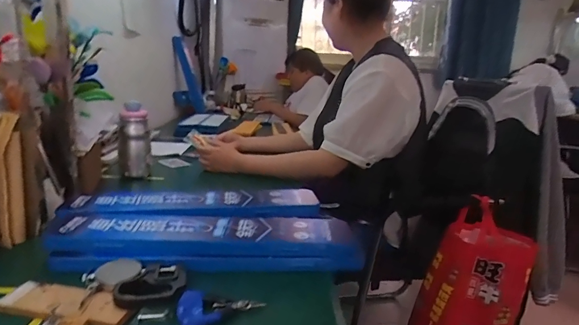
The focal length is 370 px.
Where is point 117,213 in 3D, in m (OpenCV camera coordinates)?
(-0.285, 0.085, 0.619)

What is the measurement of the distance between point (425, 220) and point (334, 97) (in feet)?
1.674

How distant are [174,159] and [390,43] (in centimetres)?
73.4

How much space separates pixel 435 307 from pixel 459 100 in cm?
72.1

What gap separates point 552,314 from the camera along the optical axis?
5.191 feet

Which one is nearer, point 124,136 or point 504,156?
point 124,136

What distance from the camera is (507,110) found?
1065 millimetres

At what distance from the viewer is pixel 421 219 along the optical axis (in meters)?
1.049

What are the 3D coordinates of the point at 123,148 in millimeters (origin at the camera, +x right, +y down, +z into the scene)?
(-421, -35, 946)

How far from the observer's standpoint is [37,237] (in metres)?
0.627

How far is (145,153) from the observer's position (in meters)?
0.965

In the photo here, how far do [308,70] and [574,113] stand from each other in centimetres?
171.9

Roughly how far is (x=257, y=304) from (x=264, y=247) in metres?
0.099

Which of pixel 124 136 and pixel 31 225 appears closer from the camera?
pixel 31 225

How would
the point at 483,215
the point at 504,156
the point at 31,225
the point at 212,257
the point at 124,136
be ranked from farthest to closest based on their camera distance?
the point at 504,156, the point at 483,215, the point at 124,136, the point at 31,225, the point at 212,257

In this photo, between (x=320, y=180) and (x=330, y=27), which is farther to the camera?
(x=330, y=27)

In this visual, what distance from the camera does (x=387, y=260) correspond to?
106.6cm

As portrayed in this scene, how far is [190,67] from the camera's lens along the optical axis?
2.494 metres

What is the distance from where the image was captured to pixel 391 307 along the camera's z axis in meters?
1.634

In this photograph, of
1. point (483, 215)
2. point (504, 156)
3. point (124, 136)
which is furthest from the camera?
point (504, 156)

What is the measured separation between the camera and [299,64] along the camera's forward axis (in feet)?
8.246

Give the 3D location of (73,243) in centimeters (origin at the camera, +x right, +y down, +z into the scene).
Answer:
(-30.5, 11.4, 52.6)

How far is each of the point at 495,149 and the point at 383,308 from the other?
85.6 cm
